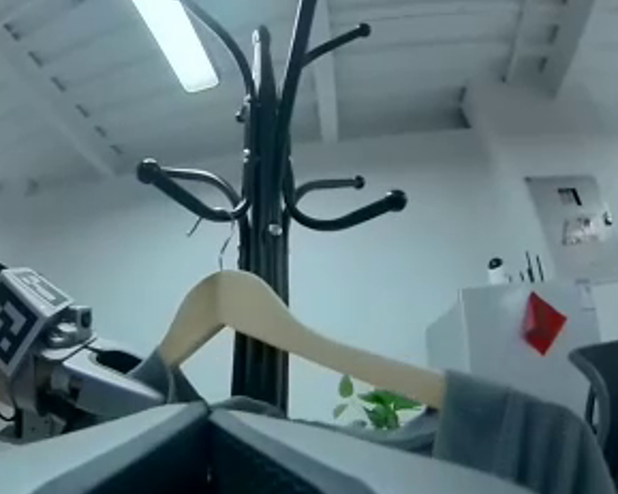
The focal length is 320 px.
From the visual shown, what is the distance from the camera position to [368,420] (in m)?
0.789

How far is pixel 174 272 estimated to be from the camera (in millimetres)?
1775

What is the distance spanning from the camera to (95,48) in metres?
1.406

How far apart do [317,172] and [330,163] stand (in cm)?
10.0

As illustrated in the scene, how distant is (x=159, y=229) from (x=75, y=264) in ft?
2.291

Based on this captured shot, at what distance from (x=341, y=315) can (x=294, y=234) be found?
20.30 inches

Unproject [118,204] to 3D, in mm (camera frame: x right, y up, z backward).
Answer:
(-1356, 325, -2045)

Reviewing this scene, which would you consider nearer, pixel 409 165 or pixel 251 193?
pixel 251 193

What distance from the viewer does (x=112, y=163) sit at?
85.16 inches

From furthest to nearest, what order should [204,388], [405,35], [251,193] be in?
[405,35] → [204,388] → [251,193]

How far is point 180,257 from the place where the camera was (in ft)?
5.954

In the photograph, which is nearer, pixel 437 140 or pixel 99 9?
pixel 99 9

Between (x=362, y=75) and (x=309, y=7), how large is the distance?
1865 millimetres

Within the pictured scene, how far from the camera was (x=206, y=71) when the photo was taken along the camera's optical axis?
130.5cm

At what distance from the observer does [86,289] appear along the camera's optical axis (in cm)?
175.4

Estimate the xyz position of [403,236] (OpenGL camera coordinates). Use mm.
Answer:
(498, 56, -1770)

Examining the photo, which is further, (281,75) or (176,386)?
(281,75)

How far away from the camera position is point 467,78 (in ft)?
6.355

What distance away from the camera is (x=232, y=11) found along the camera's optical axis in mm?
1409

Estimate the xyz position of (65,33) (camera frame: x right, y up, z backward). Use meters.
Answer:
(-1.271, 1.255, -1.267)

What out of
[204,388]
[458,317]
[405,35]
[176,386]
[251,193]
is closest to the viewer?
[176,386]

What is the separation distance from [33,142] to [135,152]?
0.907m

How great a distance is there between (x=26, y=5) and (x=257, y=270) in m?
1.987
